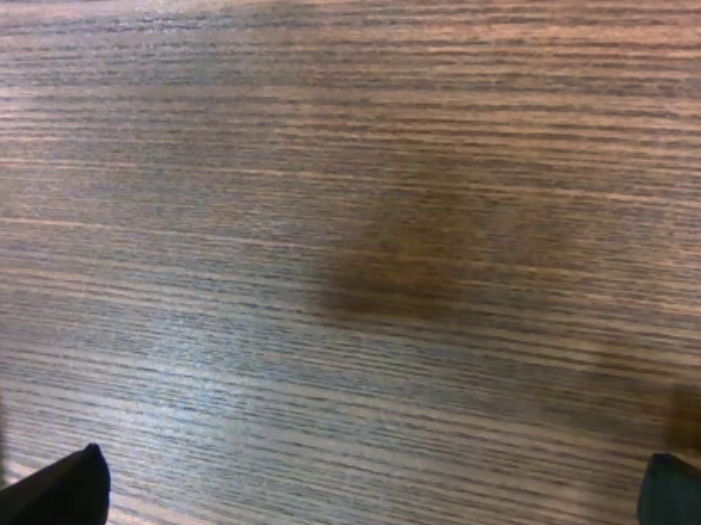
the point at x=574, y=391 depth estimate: 10.6 centimeters
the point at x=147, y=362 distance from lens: 13.9 centimeters
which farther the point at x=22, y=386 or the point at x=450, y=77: the point at x=22, y=386
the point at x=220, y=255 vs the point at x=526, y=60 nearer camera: the point at x=526, y=60
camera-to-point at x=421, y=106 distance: 10.3 centimeters
